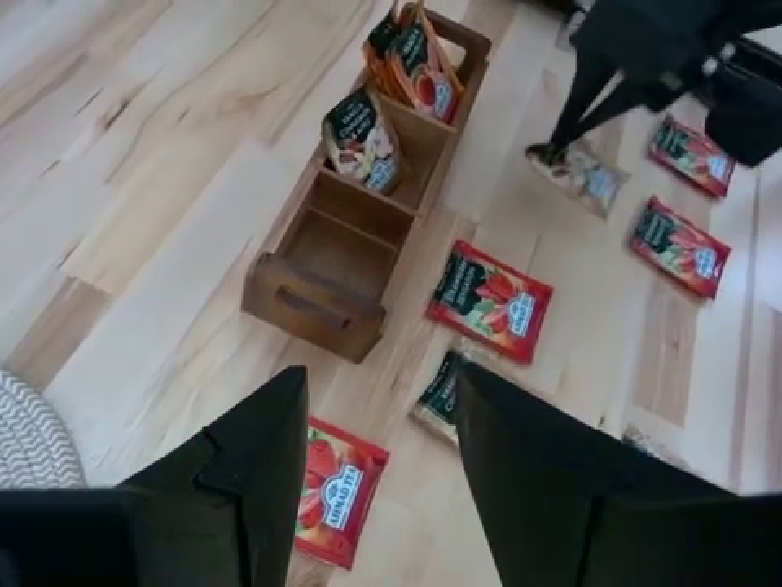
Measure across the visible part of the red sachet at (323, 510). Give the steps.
Real size ≈ 6.3 cm
Opposite edges: (309, 553), (350, 435)
Size in the image = √((350 - 309)² + (553 - 435)²) = 125 px
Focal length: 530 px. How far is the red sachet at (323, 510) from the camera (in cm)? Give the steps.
Distance from the camera = focal length · real size / size in the image = 530 · 6.3 / 125 = 26.7 cm
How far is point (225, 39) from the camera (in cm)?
40.8
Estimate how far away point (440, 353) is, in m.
0.330
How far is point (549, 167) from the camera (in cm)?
37.5
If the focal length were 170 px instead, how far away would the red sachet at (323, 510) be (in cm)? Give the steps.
Distance from the camera = focal length · real size / size in the image = 170 · 6.3 / 125 = 8.6 cm
